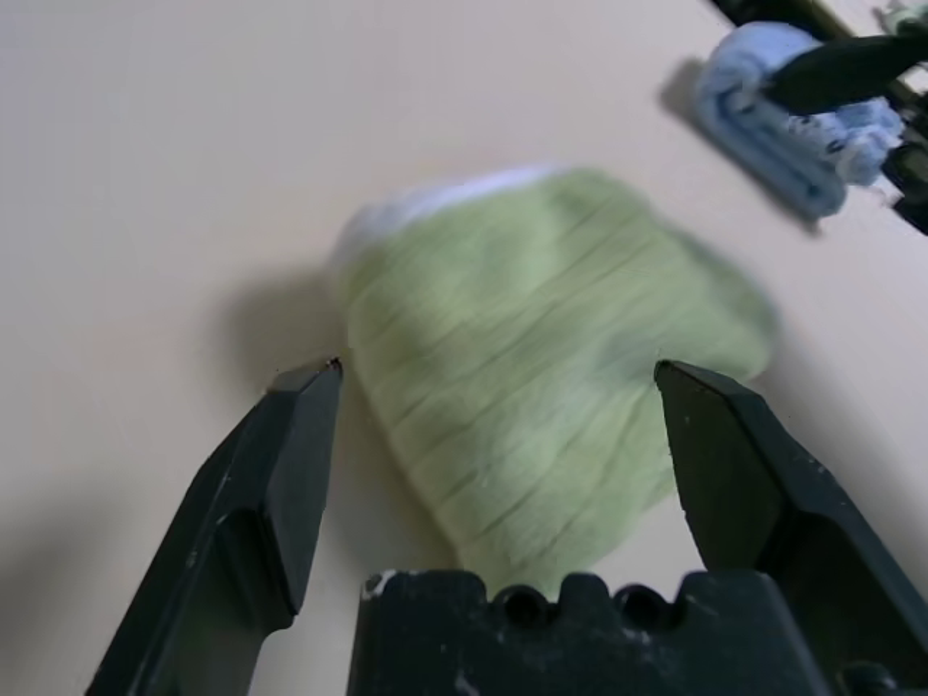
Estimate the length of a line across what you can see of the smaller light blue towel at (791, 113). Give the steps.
Actual size ≈ 14.2 cm
Opposite edges: (716, 48), (872, 183)
Size in pixels = √((872 − 716)² + (183 − 48)²) = 206 px
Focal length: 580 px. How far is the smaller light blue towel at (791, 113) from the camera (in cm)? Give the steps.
Depth = focal length × actual size / size in pixels = 580 × 14.2 / 206 = 40.0 cm
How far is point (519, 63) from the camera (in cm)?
34.4
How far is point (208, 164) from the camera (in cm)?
21.1
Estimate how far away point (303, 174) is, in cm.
22.8
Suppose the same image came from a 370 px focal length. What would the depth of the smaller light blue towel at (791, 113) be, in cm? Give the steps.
Depth = focal length × actual size / size in pixels = 370 × 14.2 / 206 = 25.5 cm
